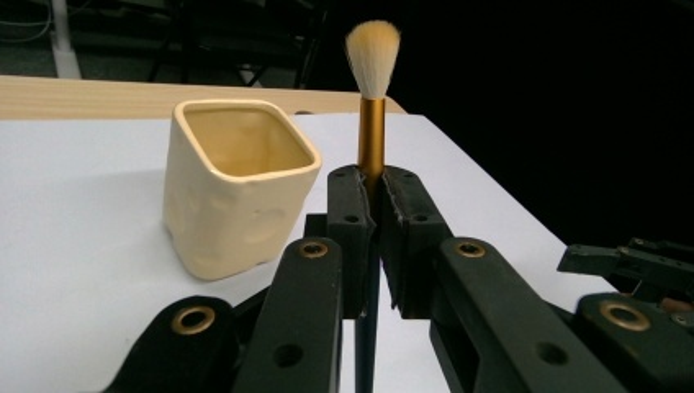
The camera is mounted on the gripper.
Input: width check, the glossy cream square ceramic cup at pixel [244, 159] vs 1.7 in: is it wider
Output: Yes
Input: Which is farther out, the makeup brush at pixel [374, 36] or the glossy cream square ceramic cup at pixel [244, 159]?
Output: The glossy cream square ceramic cup
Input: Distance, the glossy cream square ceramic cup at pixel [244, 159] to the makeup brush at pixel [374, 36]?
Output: About 221 mm
